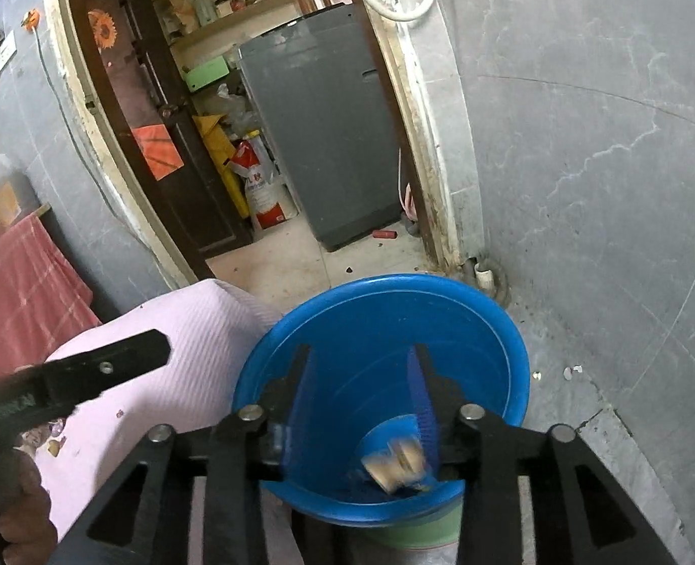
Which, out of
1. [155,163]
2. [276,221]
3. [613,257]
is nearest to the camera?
[613,257]

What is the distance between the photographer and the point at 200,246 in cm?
152.5

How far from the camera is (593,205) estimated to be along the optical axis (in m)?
0.368

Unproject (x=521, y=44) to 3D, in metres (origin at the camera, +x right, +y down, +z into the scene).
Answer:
(0.283, -0.391, 0.334)

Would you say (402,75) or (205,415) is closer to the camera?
(205,415)

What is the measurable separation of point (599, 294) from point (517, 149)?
32.6cm

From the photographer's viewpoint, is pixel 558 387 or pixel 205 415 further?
pixel 558 387

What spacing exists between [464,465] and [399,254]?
3.353 feet

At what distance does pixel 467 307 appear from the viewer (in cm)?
29.5

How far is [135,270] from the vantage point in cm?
67.4

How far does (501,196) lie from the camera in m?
0.657

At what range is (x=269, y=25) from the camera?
4.377ft

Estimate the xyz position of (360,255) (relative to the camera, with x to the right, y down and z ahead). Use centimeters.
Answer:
(4.6, -9.9, 113.9)

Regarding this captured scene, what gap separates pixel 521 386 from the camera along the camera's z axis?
19.8 cm

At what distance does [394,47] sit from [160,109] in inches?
45.31

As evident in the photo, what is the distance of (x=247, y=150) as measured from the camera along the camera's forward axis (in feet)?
4.596

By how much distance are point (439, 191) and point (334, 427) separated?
0.620 metres

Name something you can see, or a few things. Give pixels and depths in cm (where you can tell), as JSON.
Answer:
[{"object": "blue plastic bin", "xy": [365, 319], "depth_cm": 37.5}, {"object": "blurred tan scrap", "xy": [397, 463]}, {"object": "green container", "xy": [415, 531], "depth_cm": 36.1}, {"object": "pink cloth", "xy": [183, 360], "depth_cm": 22.0}]
